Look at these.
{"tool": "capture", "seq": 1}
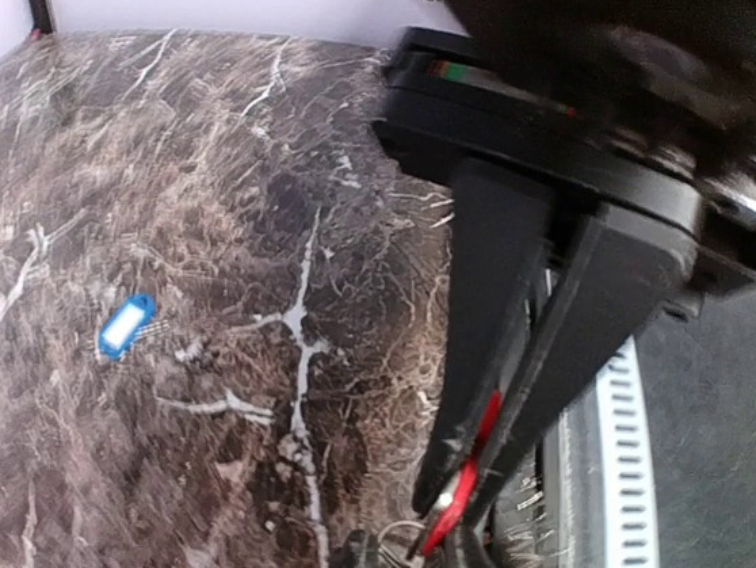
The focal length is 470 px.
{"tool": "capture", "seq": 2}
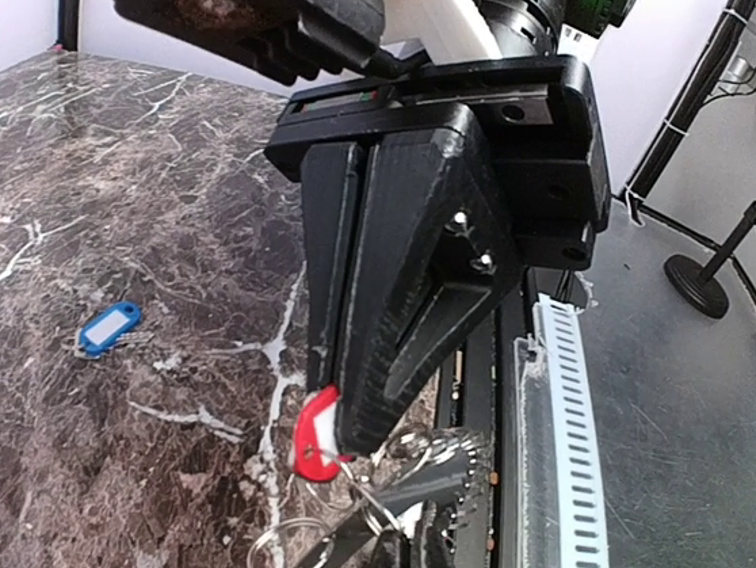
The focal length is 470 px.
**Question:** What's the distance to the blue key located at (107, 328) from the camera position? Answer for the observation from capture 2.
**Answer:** approx. 25.5 centimetres

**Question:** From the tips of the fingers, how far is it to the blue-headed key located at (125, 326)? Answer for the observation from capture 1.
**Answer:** approx. 24.4 centimetres

